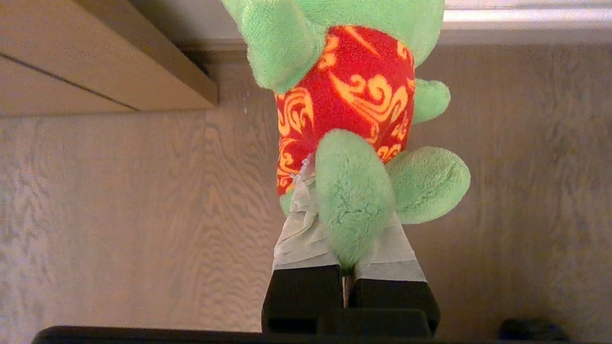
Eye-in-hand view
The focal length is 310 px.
Is it the frog at 363,96 or point 474,63 that's closer to the camera?
1) the frog at 363,96
2) point 474,63
Answer:
1
distance camera point 235,69
1) 2725 mm
2) 596 mm
3) 1275 mm
Answer:
2
Along the viewing direction, how far away is point 210,100?
1) 268 mm
2) 1089 mm
3) 541 mm
Answer:
3
